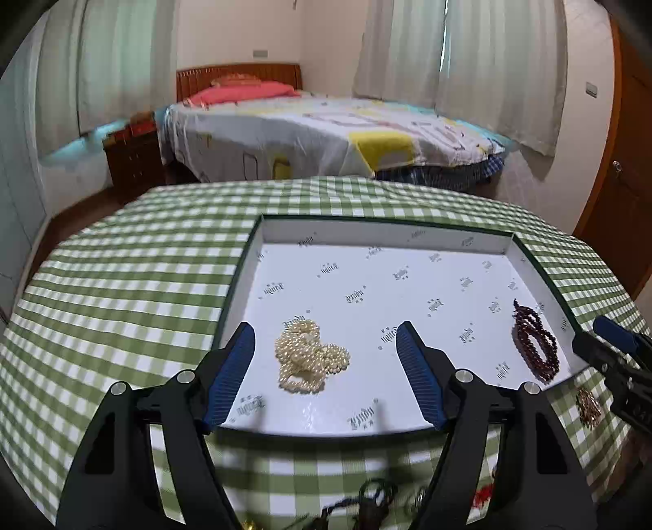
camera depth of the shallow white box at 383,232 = 0.28 m
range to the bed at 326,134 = 0.49 m
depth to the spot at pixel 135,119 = 1.25 m
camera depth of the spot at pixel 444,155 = 0.73 m
